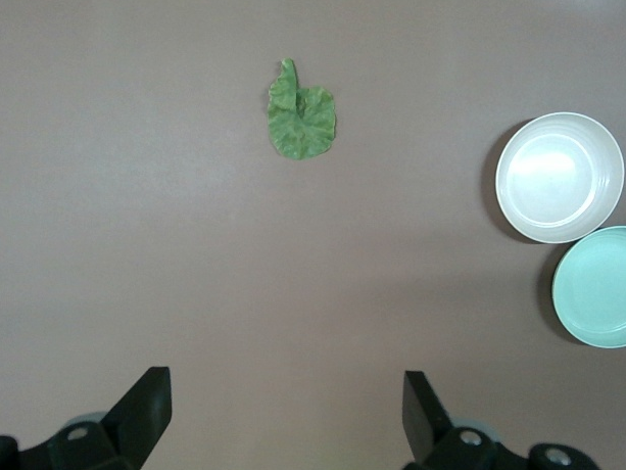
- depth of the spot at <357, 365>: 0.660 m
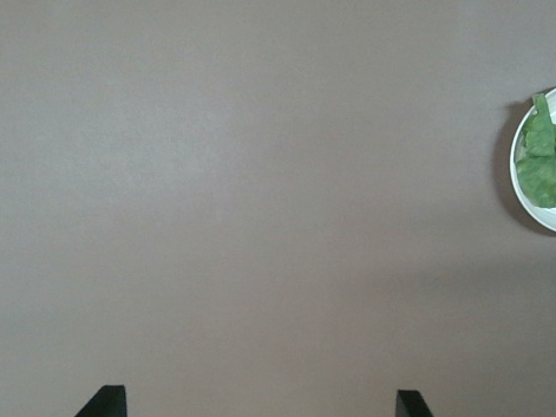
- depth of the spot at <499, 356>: 0.627 m
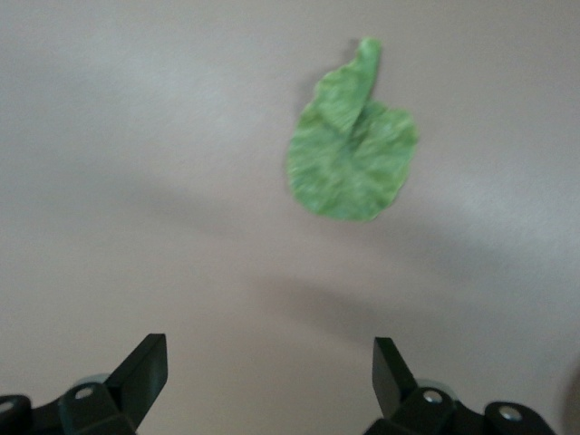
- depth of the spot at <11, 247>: 0.337 m
